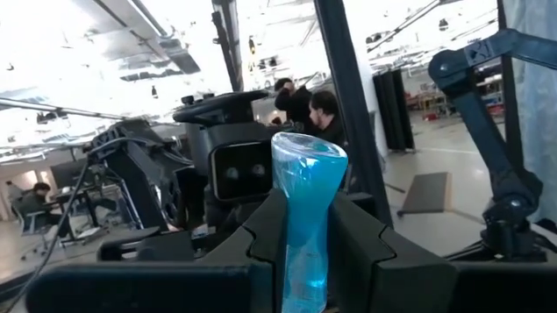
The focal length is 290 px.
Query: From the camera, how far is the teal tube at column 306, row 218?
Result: approx. 0.3 feet
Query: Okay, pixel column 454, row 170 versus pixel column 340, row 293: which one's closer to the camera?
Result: pixel column 340, row 293
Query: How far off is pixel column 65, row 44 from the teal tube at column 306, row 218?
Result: approx. 14.3 feet
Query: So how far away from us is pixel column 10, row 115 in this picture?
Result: approx. 12.9 feet
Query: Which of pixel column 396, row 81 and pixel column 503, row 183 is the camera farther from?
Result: pixel column 396, row 81
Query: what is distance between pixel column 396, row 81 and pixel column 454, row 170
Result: approx. 5.9 feet
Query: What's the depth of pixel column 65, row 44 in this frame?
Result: approx. 11.0 feet
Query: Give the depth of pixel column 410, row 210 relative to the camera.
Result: approx. 10.9 feet
